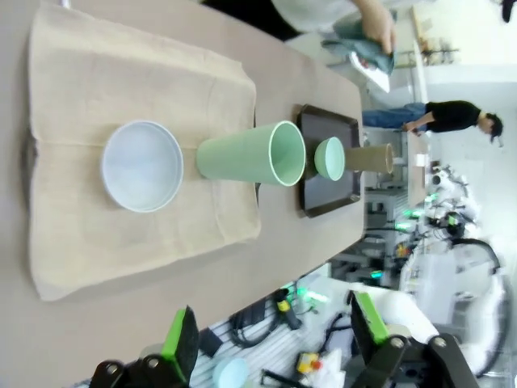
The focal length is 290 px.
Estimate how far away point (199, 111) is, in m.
0.500
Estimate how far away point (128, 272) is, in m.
0.399
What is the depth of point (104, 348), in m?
0.376
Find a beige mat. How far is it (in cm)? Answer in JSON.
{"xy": [81, 81], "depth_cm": 32.0}
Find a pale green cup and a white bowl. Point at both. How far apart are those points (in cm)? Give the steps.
Pale green cup: pixel (250, 154), depth: about 39.4 cm
White bowl: pixel (143, 166), depth: about 39.8 cm
Offset in the image plane: about 15.3 cm
Depth offset = 39.8 - 39.4 = 0.4 cm
Total distance = sqrt(offset in the image plane^2 + depth offset^2) = sqrt(15.3^2 + 0.4^2) = 15.3 cm
